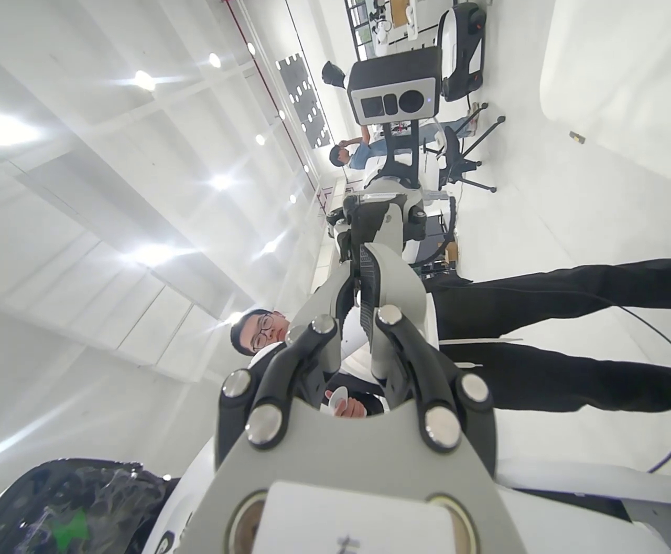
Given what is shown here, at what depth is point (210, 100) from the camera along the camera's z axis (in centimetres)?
430.7

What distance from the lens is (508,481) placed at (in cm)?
29.9

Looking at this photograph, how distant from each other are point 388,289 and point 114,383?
454.2 cm

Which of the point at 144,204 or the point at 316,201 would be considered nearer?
the point at 144,204

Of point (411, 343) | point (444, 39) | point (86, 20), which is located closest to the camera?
point (411, 343)

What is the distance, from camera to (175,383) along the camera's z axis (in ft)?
11.720

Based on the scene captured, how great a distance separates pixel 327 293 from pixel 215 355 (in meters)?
4.867

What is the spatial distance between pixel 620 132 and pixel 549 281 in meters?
0.643

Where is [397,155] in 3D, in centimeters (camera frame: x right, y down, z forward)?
(4.6, -11.2, 25.2)

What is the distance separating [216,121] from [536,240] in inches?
209.77

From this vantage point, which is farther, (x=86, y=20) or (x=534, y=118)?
(x=86, y=20)

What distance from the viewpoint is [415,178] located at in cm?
24.8

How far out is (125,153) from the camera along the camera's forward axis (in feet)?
10.432

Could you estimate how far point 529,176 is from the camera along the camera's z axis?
5.633ft

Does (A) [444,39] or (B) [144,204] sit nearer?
(A) [444,39]

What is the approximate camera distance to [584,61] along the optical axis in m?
0.263

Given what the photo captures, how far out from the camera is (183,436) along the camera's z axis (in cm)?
345.6

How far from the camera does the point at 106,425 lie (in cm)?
288.0

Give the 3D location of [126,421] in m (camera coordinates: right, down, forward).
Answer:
(-2.988, 2.114, 3.048)

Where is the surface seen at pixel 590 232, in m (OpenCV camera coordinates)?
(1.244, -0.142, 1.237)

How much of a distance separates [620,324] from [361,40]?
6270 millimetres

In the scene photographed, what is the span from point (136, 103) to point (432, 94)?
4.952 meters

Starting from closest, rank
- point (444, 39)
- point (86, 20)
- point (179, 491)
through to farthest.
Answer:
point (179, 491) → point (444, 39) → point (86, 20)
